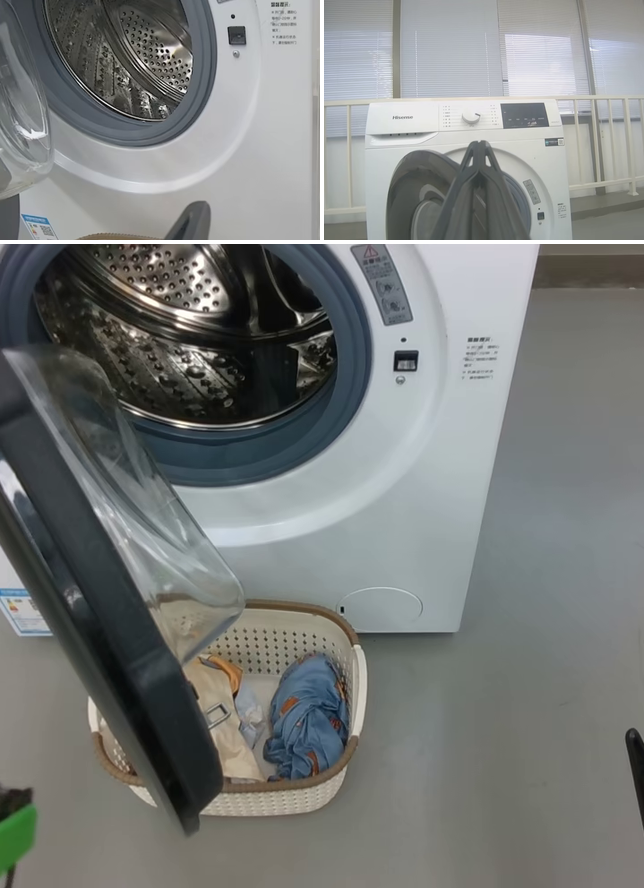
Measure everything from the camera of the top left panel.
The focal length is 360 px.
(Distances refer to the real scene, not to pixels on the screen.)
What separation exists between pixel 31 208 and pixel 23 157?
0.410 meters

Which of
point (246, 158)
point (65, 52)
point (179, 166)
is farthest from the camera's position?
point (65, 52)

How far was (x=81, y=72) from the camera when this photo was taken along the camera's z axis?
686 millimetres

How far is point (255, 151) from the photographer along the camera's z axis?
47.4 cm

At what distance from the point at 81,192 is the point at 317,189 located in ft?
1.305

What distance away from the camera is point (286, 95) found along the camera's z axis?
0.419 metres

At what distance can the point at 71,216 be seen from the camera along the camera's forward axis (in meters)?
0.715

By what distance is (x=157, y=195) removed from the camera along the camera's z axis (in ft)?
1.948

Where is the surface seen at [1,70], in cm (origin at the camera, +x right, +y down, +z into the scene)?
(-15.1, -4.7, 41.7)

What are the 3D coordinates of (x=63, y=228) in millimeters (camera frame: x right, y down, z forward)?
(-177, 205, 743)

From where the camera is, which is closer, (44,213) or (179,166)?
(179,166)

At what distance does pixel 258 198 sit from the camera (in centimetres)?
50.5

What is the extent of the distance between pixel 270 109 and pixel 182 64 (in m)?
0.409

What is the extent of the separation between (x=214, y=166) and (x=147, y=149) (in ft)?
0.377

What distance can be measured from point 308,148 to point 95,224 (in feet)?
1.398

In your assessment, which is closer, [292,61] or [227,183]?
[292,61]

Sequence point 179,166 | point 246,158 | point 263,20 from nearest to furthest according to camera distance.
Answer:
point 263,20, point 246,158, point 179,166

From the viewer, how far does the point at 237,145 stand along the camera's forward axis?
0.485 meters

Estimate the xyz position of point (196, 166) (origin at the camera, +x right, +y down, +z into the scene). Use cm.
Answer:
(5.3, 7.0, 54.9)

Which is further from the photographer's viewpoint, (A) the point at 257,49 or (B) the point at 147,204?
(B) the point at 147,204

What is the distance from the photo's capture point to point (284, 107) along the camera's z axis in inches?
16.78

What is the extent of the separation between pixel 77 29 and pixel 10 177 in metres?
0.397

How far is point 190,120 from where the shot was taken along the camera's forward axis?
20.61 inches
